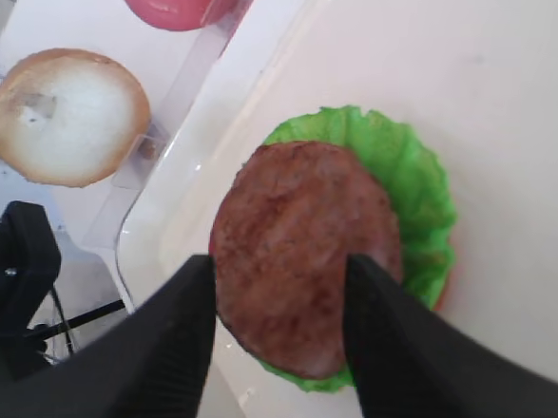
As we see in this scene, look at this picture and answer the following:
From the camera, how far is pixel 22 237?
42.9 centimetres

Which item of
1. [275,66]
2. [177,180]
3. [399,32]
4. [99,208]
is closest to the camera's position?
[399,32]

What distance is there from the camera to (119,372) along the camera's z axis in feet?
0.22

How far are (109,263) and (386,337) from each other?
300 mm

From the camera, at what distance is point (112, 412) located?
0.183ft

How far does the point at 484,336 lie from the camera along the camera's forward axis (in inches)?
6.77

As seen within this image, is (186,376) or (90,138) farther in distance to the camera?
(90,138)

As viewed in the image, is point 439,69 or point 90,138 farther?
point 90,138

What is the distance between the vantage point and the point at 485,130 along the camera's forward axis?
7.12 inches

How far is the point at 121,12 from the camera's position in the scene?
426 millimetres

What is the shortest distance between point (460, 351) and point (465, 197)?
0.392 feet

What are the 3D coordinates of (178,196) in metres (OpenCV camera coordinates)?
(-0.065, -0.008, 0.301)

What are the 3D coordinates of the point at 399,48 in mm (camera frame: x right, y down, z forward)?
(55, -73, 210)

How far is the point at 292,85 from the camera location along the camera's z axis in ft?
0.83

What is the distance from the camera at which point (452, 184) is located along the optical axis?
186 millimetres

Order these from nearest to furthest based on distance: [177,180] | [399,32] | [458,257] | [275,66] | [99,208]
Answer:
[458,257], [399,32], [275,66], [177,180], [99,208]

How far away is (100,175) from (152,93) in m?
0.08

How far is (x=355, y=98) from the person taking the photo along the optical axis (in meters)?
0.22

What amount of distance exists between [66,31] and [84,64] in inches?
10.15

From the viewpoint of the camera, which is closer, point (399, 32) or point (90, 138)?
point (399, 32)

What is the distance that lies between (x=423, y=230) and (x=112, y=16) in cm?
38.7

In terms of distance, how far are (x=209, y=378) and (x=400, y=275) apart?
0.14 metres

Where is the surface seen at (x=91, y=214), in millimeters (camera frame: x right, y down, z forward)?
(-151, 4, 377)
